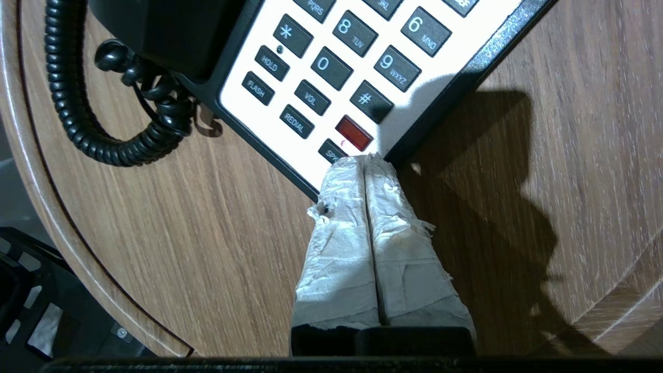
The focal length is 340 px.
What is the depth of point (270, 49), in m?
0.13
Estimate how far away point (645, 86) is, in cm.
13.4
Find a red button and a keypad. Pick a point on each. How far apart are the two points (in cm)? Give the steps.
Red button: at (348, 128), depth ≈ 13.1 cm
Keypad: at (424, 30), depth ≈ 11.1 cm
Difference in the image plane ≈ 3.8 cm
Depth difference = 13.1 − 11.1 = 2.0 cm
Straight-line distance = √(difference in the image plane² + depth difference²) = √(3.8² + 2.0²) = 4.3 cm
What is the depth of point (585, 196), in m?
0.15
